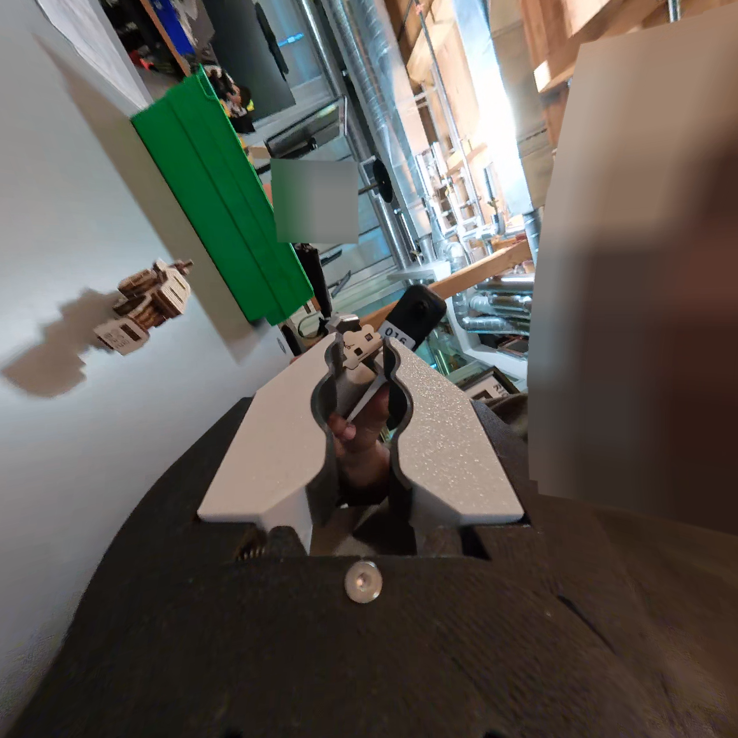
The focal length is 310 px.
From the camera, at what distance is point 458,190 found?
4.19 m

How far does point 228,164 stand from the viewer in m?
0.38

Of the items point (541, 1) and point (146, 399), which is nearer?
point (146, 399)

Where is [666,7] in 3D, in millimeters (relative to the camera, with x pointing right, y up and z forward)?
(1637, 1992, 1722)

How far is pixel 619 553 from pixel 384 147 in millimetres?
5584

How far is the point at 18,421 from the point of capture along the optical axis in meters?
0.10

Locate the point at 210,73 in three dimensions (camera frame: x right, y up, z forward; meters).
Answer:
(-1.371, 2.562, 2.703)

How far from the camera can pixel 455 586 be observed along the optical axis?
0.163 feet

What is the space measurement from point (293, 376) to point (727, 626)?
24.8cm

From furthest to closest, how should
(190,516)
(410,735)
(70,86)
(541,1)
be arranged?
(541,1), (70,86), (190,516), (410,735)

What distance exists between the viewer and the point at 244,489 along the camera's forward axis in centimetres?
6.9

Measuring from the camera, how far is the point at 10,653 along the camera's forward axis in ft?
0.25

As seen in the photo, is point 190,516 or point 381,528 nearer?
point 190,516

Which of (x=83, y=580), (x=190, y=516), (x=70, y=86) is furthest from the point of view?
(x=70, y=86)

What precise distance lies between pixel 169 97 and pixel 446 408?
1.600 ft

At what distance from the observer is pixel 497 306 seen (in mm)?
3299

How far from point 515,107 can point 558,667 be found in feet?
10.12

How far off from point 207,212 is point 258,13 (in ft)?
20.58

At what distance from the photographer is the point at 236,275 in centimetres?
42.5

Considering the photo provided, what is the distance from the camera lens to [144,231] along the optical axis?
260 mm

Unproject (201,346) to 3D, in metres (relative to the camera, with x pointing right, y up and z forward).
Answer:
(-0.142, 0.020, 0.265)

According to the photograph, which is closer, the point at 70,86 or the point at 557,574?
the point at 557,574

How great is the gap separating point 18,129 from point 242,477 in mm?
245
